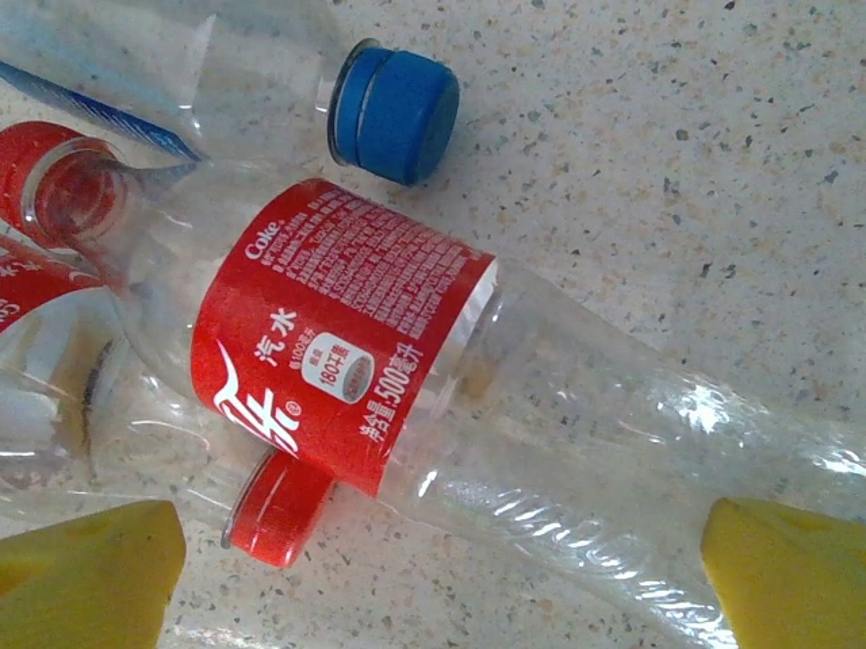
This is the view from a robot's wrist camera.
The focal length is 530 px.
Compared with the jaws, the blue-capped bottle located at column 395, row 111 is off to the left.
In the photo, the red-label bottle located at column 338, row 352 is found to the left of the gripper.
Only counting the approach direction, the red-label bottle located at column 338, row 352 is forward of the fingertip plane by 1.6 cm.
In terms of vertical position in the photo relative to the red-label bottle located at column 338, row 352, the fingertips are further down.
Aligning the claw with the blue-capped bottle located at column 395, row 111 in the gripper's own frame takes 1.1 cm left and 6.4 cm up.
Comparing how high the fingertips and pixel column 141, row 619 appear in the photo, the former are higher.
